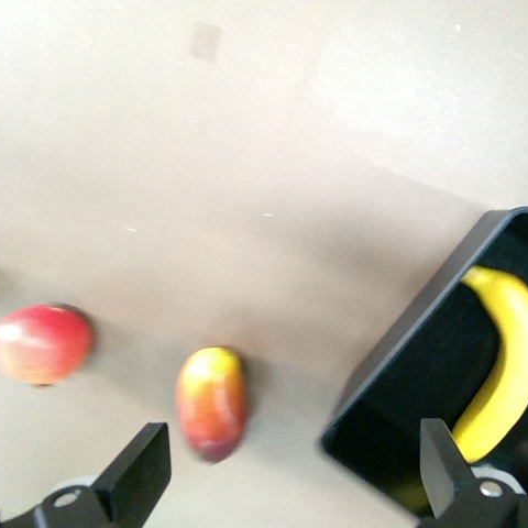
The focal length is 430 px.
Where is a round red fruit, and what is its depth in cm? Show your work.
Pixel: (41, 344)
Endpoints: (42, 305), (42, 385)
Apparent span = 385 - 305 = 80 px
True span ≈ 8.2 cm
Distance = focal length × true span / apparent span = 430 × 8.2 / 80 = 44.1 cm
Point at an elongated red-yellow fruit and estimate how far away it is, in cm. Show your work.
Pixel: (211, 400)
Endpoints: (212, 348), (212, 461)
Apparent span = 461 - 348 = 113 px
True span ≈ 11.5 cm
Distance = focal length × true span / apparent span = 430 × 11.5 / 113 = 43.8 cm
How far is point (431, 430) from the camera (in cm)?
13.8
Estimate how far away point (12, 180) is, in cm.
43.9
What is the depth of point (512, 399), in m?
0.373
